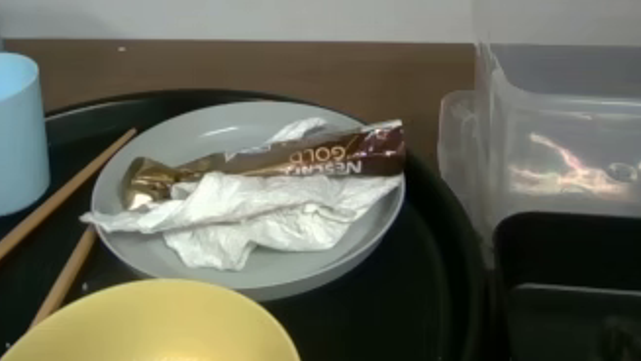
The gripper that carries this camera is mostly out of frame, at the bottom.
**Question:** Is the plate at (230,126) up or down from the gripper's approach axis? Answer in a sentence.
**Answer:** To aim directly at the plate at (230,126), the end effector must shift, in its own frame, down.

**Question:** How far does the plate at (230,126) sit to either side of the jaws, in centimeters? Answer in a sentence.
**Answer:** The lateral offset of the plate at (230,126) from the gripper fingertips is 4.0cm left.

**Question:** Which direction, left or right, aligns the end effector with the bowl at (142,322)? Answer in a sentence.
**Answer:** Horizontally, the bowl at (142,322) is offset from the gripper to the left.

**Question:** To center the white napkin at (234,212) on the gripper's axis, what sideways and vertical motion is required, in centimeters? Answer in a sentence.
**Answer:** The sideways and vertical offset from the gripper's axis to the white napkin at (234,212) is 2.8cm left and 12.5cm down.

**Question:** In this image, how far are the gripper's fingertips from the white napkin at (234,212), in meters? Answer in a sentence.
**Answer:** Right now, the white napkin at (234,212) is 0.258m from the gripper tips.

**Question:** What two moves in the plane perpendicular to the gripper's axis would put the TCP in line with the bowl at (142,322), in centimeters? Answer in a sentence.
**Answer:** The alignment correction needed for the bowl at (142,322) in the gripper frame is 6.3cm left and 12.9cm down.

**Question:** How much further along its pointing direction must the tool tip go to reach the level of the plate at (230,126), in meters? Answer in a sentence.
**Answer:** The fingertips would draw even with the plate at (230,126) after a forward move of 0.339m.

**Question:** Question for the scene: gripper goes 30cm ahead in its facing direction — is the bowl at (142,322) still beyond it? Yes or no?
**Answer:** No

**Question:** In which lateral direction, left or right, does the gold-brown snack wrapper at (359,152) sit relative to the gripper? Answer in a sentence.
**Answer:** Compared with the jaws, the gold-brown snack wrapper at (359,152) is off to the right.

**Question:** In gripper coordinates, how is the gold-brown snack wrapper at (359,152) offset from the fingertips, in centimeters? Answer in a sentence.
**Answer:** In the end effector's own frame, reaching the gold-brown snack wrapper at (359,152) takes a move of 4.4cm right, 10.6cm down and 26.1cm forward.

